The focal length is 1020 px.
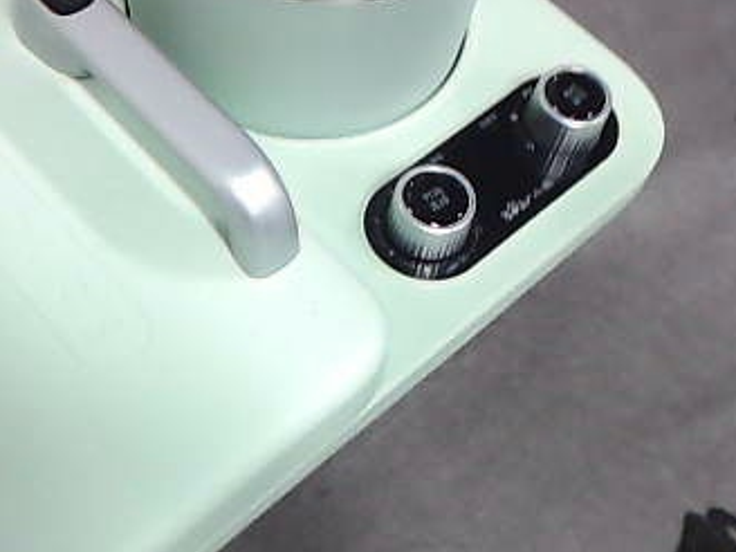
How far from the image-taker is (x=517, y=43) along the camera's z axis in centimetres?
46.9

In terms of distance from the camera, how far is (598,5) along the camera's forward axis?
569mm

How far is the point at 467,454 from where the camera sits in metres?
0.429

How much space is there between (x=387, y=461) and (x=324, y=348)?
9.8cm

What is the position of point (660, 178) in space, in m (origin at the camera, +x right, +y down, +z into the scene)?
(0.146, -0.049, 0.515)

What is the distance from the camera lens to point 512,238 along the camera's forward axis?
0.416 meters

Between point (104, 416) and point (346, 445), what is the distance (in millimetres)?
128

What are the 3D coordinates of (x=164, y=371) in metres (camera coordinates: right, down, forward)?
(-0.067, 0.031, 0.332)

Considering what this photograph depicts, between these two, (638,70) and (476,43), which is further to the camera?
(638,70)

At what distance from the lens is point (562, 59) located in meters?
0.468

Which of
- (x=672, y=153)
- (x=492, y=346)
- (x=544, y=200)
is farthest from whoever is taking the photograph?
(x=672, y=153)

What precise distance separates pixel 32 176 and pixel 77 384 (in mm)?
83

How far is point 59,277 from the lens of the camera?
13.54 inches

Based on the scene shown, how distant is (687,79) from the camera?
1.804ft

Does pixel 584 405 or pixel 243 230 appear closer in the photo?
pixel 243 230

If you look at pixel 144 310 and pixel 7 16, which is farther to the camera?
pixel 7 16

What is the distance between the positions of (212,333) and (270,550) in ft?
0.353

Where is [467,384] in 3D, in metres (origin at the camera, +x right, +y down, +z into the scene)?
(0.044, 0.048, 0.445)

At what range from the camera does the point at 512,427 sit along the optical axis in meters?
0.438

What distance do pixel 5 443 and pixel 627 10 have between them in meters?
0.412

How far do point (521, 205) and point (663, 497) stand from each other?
0.137m

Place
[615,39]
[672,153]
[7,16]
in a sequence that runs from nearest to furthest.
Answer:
[7,16] → [672,153] → [615,39]

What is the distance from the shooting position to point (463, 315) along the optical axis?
0.396 metres
